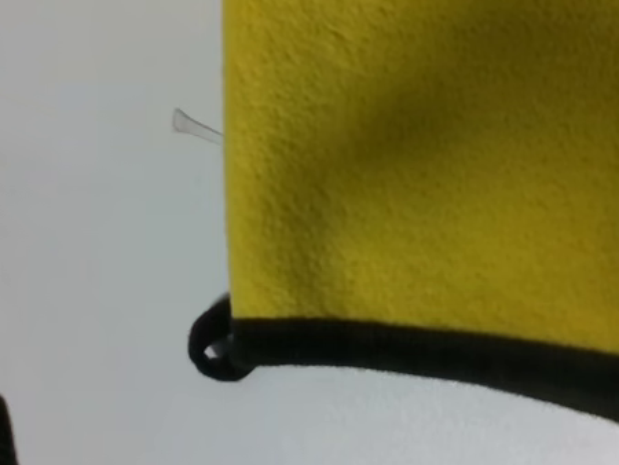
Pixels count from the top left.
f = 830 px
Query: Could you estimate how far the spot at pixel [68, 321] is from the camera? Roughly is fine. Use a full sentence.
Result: The distance between the lens and the spot at pixel [68, 321] is 28 cm.
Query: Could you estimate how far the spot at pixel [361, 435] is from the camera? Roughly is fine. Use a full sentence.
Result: The distance between the lens and the spot at pixel [361, 435] is 22 cm.
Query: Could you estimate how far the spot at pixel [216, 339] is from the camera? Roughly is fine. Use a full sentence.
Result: The distance between the lens and the spot at pixel [216, 339] is 24 cm.
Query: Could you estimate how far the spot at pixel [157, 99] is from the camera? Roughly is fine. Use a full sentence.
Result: The distance between the lens and the spot at pixel [157, 99] is 24 cm.
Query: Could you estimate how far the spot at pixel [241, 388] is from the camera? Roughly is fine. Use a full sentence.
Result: The distance between the lens and the spot at pixel [241, 388] is 24 cm.
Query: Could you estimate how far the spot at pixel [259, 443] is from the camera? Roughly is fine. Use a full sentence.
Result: The distance between the lens and the spot at pixel [259, 443] is 24 cm.
